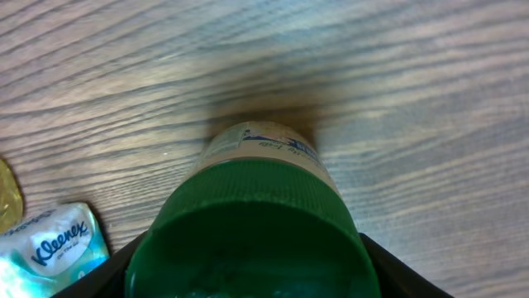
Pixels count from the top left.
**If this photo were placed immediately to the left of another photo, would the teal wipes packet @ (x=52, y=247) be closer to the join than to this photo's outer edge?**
No.

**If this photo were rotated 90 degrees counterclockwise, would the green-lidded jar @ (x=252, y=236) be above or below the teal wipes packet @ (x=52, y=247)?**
Above.

